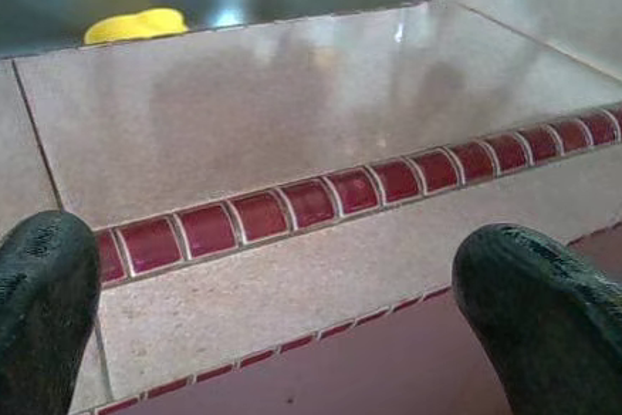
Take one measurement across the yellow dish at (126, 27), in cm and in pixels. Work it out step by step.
Physical span: about 10.3 cm
Edges: (84, 34), (182, 18)
Span in pixels = sqrt((182 - 84)^2 + (34 - 18)^2) = 99 px
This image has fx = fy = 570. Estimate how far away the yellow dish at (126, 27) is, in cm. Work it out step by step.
Depth = focal length * physical span / span in pixels = 570 * 10.3 / 99 = 59.3 cm
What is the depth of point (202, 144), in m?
0.23
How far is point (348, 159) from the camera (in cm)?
22.9
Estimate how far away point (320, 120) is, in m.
0.25
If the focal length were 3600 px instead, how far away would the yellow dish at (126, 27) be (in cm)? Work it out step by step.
Depth = focal length * physical span / span in pixels = 3600 * 10.3 / 99 = 374.5 cm
